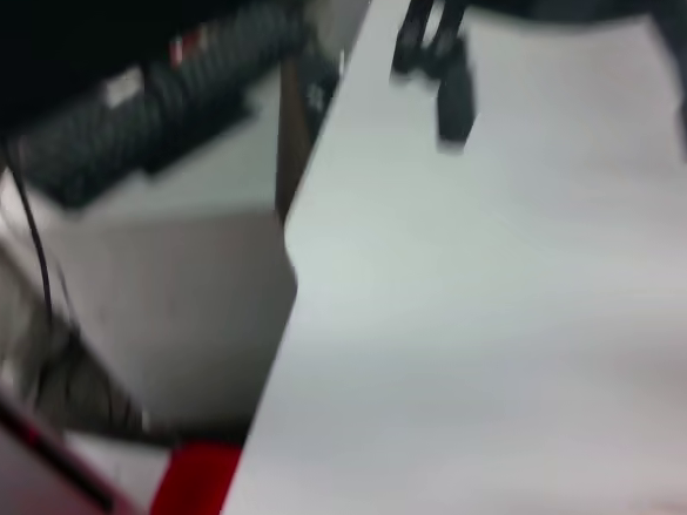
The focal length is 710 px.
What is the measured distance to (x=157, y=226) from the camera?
0.83m

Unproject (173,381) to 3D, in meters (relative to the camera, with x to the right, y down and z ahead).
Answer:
(-0.272, 0.199, 1.134)

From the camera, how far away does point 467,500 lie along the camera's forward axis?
0.32 meters

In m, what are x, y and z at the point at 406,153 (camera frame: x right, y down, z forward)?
(0.044, -0.072, 0.490)

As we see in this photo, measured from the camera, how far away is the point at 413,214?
0.45m

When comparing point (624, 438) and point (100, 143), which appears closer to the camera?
point (624, 438)

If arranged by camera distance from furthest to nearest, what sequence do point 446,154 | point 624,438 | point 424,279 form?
1. point 446,154
2. point 424,279
3. point 624,438

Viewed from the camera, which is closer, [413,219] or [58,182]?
[413,219]

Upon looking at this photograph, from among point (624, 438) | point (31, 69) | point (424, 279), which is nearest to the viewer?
point (624, 438)

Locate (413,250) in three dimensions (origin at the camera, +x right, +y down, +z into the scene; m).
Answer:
(0.043, -0.004, 0.430)

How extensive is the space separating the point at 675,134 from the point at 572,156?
64 millimetres

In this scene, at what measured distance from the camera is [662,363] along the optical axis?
0.35 metres

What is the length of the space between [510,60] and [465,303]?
0.23m

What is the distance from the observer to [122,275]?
35.80 inches

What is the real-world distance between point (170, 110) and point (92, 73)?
0.327 ft

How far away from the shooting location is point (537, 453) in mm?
330

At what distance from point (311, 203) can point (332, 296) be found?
8.5 cm

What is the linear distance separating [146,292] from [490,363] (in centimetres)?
66.2

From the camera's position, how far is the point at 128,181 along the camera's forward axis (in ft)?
2.75

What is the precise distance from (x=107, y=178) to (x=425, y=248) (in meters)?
0.54

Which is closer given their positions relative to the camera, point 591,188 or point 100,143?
point 591,188

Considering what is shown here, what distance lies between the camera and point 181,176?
2.676 ft

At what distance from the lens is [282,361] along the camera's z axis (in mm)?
388
